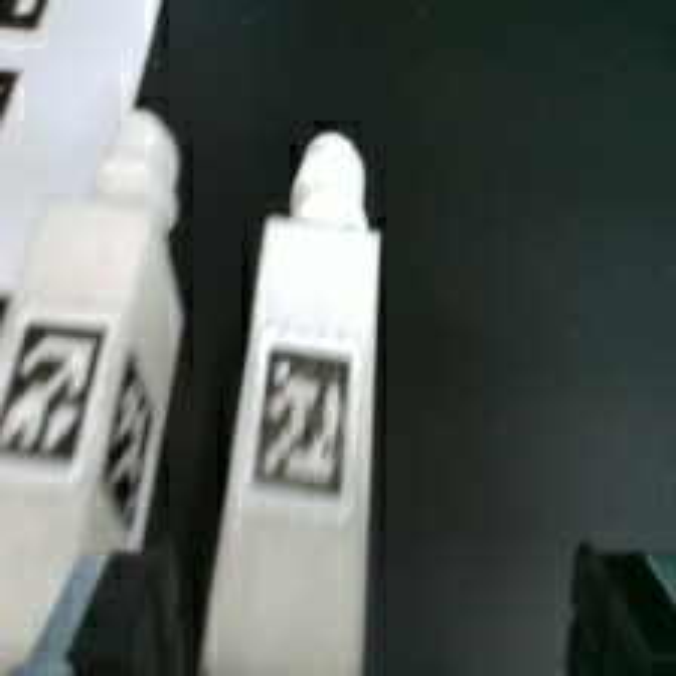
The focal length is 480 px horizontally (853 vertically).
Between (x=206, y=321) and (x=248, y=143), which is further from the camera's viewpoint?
(x=248, y=143)

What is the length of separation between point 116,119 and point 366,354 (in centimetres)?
12.1

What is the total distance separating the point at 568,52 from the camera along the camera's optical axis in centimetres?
20.0

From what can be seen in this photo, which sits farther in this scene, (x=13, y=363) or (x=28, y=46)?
(x=28, y=46)

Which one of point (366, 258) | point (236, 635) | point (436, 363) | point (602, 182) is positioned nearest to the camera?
point (236, 635)

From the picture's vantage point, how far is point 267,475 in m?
0.10

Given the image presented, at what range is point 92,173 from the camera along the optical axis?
0.17 m

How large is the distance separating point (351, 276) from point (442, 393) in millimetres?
41

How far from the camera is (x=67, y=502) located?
0.328 feet

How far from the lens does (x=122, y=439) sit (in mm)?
115

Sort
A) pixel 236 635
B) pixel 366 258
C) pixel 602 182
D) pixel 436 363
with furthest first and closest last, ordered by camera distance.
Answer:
1. pixel 602 182
2. pixel 436 363
3. pixel 366 258
4. pixel 236 635

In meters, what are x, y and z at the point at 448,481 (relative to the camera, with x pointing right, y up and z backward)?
(0.030, -0.024, -0.136)

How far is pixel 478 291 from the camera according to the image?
0.16 metres

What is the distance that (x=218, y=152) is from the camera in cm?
17.6

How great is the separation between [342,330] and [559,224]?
0.312ft

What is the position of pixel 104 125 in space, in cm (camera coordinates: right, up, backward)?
(-8.9, 4.3, -17.8)

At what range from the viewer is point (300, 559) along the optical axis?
0.320 feet

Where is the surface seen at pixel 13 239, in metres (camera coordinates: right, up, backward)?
(-0.110, 0.017, -0.159)

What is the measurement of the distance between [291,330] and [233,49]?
0.11 m

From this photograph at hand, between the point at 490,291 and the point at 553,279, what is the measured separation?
0.072 feet

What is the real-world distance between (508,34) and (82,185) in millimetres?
171

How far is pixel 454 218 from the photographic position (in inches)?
6.62

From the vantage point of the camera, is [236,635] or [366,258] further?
[366,258]
